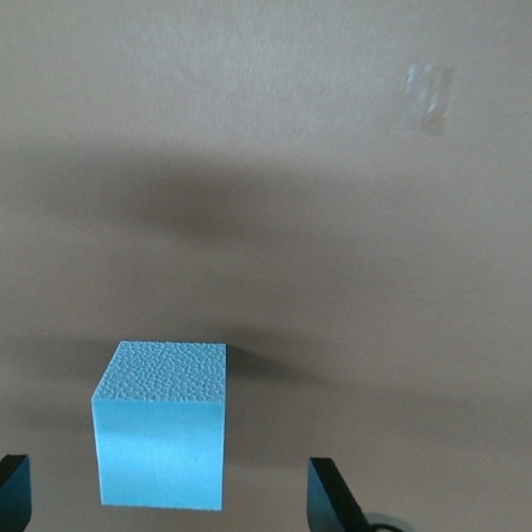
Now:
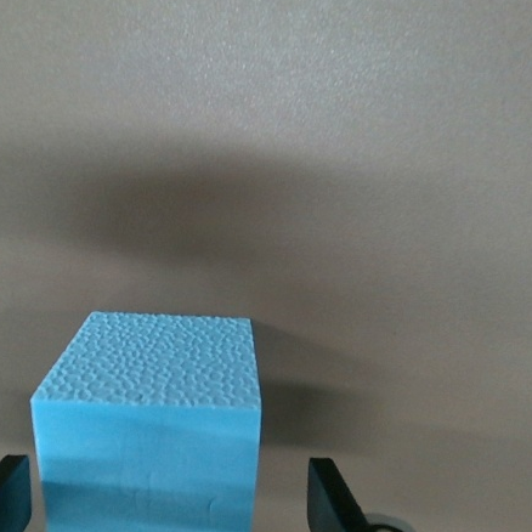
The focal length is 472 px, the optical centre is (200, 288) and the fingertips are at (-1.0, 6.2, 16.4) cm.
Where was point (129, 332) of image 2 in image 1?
[146, 355]
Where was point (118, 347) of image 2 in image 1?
[139, 366]
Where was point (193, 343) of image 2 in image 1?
[187, 361]
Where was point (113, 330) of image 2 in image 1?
[136, 354]
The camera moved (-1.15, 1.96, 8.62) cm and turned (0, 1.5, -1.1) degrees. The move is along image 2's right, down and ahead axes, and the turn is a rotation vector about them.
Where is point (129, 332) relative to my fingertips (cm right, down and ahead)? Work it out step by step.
In image 1: (146, 355)
Lens distortion: small
Without the rotation = (146, 355) rotated by (0, -1.5, 1.1) degrees = (132, 354)
Shift in y = 354 - 332 = 22 px
Pixels from centre = 354 - 288 = 66 px
Depth = (focal length · move down - pixels from centre · move ahead) / shift = (472 · 1.96 - 66 · 8.62) / 22 = (925.12 - 568.92) / 22 = 356.2 / 22 = 16.2 cm
Right of the camera = (x - centre x) · depth / focal length = (129 - 200) · 16.2 / 472 = -2.4 cm
Down from the camera = (y - centre y) · depth / focal length = (332 - 288) · 16.2 / 472 = 1.5 cm
From the fingertips = (right, down, depth) - fingertips = (-2.4, 1.5, 16.2) - (-1.0, 6.2, 16.4) = (-1.4, -4.7, -0.2) cm
Between the fingers? no
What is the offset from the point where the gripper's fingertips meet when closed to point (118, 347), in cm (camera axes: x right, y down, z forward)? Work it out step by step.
In image 1: (139, 366)
Lens distortion: small
Without the rotation = (139, 366) rotated by (0, -1.5, 1.1) degrees = (125, 365)
Shift in y = 365 - 347 = 18 px
Pixels from centre = 365 - 288 = 77 px
Depth = (focal length · move down - pixels from centre · move ahead) / shift = (472 · 1.96 - 77 · 8.62) / 18 = (925.12 - 663.74) / 18 = 261.38 / 18 = 14.5 cm
Right of the camera = (x - centre x) · depth / focal length = (118 - 200) · 14.5 / 472 = -2.5 cm
Down from the camera = (y - centre y) · depth / focal length = (347 - 288) · 14.5 / 472 = 1.8 cm
From the fingertips = (right, down, depth) - fingertips = (-2.5, 1.8, 14.5) - (-1.0, 6.2, 16.4) = (-1.5, -4.4, -1.9) cm
Between the fingers? no
